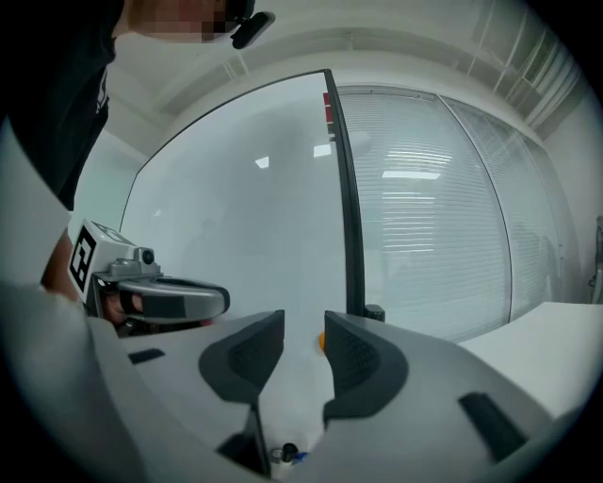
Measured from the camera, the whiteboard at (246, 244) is 21 cm away.
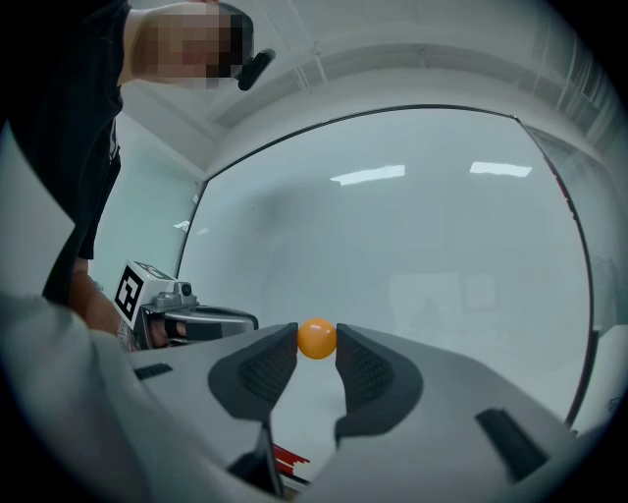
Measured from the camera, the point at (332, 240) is 24 cm away.
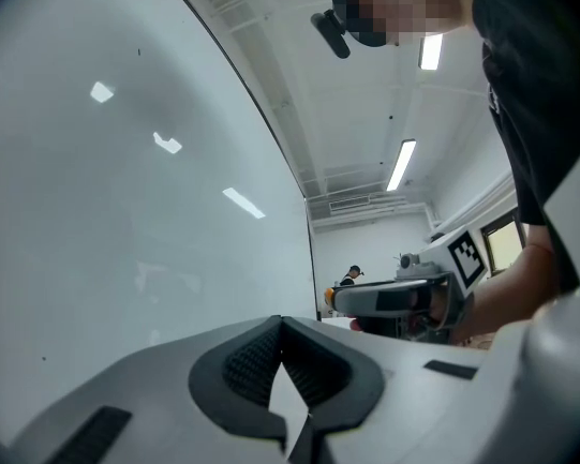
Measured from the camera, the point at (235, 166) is 24 cm away.
